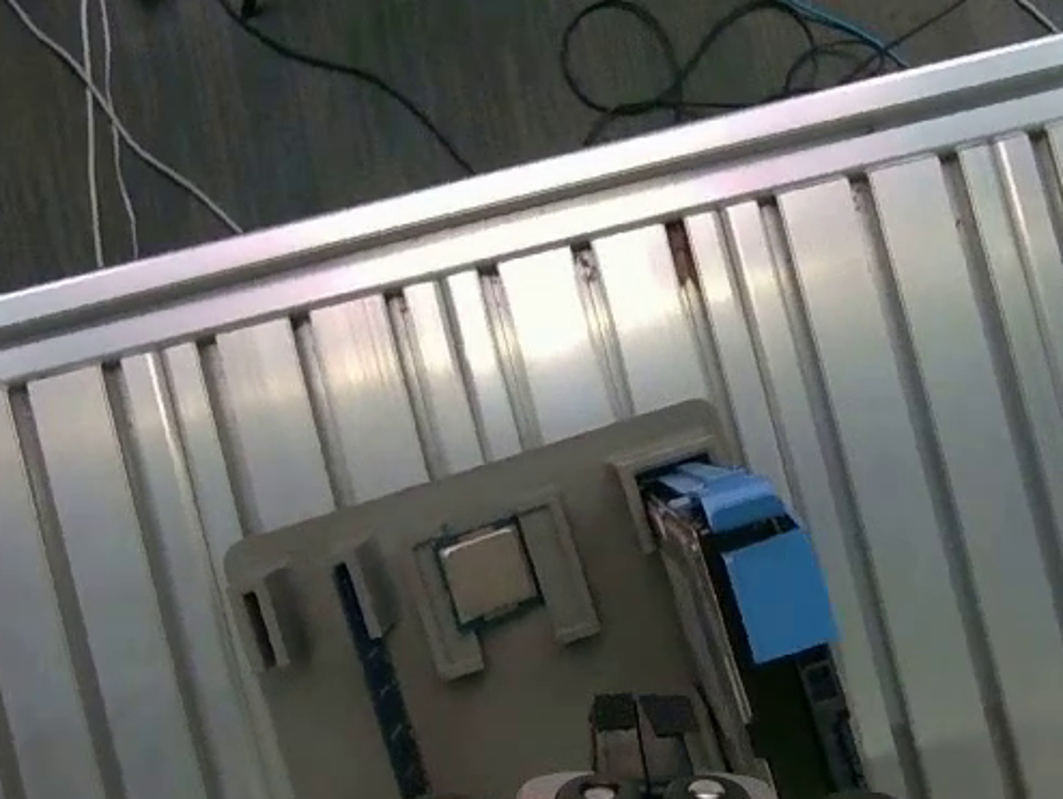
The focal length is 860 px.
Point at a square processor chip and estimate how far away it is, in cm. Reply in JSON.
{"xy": [485, 573], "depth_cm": 33.1}
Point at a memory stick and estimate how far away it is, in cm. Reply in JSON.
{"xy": [390, 707], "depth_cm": 32.6}
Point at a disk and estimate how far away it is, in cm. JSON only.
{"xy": [749, 593], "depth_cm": 19.2}
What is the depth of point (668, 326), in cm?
35.5
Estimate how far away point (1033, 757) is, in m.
0.352
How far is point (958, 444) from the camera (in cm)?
35.5
